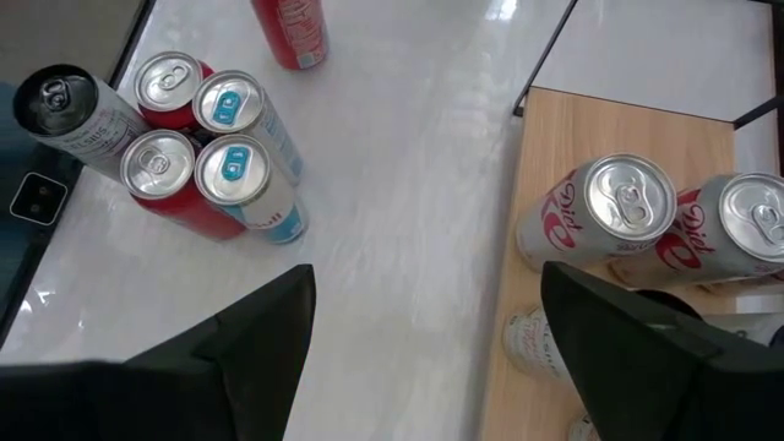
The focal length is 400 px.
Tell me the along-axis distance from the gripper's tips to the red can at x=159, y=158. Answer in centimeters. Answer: 19 cm
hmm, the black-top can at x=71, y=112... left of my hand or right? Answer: Left
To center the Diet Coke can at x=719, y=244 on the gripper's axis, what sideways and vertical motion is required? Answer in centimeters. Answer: Right by 19 cm, then down by 4 cm
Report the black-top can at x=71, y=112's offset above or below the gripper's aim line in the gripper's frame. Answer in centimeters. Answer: Up by 3 cm
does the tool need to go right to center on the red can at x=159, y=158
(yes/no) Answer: No
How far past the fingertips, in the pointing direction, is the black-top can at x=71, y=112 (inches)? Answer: 7 in
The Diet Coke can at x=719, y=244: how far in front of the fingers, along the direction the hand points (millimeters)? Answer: 117 mm
